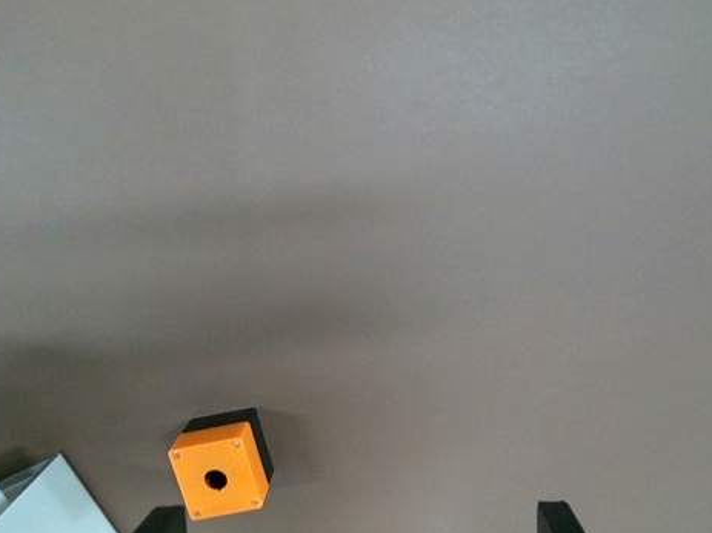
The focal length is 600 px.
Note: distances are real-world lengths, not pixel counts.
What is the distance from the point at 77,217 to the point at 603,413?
1.817 feet

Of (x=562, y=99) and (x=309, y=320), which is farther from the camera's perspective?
(x=309, y=320)

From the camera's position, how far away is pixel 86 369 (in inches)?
24.10

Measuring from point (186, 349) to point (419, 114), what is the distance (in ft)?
1.051

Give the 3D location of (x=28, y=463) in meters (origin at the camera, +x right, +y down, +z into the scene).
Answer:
(-0.342, 0.207, 0.638)

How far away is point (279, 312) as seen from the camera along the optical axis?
58.8 centimetres

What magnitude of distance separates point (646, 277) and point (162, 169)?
1.543ft

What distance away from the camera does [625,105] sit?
1.726 feet

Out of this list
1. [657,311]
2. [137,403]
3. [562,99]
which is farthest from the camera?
[137,403]

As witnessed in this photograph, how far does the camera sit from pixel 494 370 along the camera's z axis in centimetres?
59.0

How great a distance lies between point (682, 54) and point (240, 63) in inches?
15.37

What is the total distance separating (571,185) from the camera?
0.544 meters

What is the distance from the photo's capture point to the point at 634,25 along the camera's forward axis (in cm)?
51.1

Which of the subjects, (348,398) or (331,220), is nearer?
(331,220)

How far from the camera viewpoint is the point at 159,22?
0.535 m

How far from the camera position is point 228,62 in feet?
1.769

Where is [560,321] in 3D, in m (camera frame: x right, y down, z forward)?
(0.203, 0.055, 0.574)

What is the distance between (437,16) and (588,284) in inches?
11.21

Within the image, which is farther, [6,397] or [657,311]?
[6,397]

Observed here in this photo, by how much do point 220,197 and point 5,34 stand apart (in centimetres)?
22.4

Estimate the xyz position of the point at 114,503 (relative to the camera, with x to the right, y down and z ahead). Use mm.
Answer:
(-259, 255, 645)

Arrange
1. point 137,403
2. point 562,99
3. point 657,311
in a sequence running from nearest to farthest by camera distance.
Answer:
point 562,99, point 657,311, point 137,403

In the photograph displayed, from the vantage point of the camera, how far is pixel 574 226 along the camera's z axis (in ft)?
1.815
